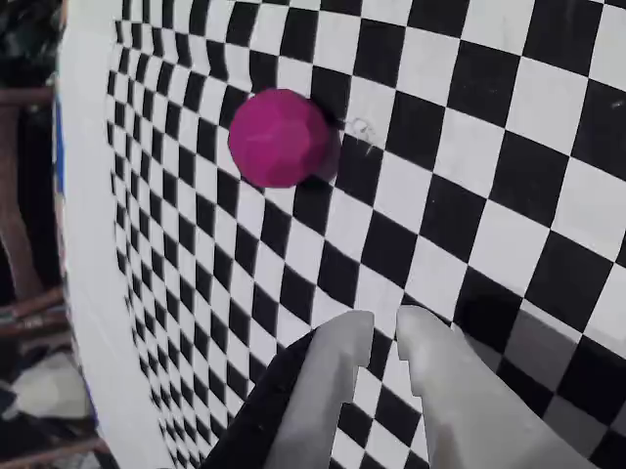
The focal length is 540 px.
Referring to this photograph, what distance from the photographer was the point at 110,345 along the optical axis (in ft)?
1.627

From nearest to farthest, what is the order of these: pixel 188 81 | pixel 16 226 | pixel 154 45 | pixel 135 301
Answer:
pixel 188 81
pixel 154 45
pixel 135 301
pixel 16 226

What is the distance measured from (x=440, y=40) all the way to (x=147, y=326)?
12.73 inches

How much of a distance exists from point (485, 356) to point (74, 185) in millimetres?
483

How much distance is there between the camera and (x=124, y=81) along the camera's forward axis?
332 mm

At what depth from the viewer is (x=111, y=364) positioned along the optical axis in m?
0.516

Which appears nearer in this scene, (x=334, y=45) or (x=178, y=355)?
(x=334, y=45)

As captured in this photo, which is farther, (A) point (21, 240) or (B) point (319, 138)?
(A) point (21, 240)

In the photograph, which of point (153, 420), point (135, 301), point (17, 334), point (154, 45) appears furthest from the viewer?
point (17, 334)

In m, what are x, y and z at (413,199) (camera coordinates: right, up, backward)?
(0.019, 0.010, -0.163)

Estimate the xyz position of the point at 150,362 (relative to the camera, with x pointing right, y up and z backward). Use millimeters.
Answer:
(-163, -107, -395)

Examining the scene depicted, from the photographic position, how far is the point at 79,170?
1.532ft

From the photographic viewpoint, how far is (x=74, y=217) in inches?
20.30

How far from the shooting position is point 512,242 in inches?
5.48

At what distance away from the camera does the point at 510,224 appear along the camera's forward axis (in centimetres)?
13.9

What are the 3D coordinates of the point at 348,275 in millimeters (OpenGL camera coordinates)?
(-1, -15, -190)

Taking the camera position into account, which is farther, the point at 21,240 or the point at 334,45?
the point at 21,240

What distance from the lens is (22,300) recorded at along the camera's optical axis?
0.702 m

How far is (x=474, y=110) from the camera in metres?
0.140

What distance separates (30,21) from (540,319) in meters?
1.033

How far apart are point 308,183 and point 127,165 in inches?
8.30

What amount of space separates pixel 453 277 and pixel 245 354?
14.3 cm
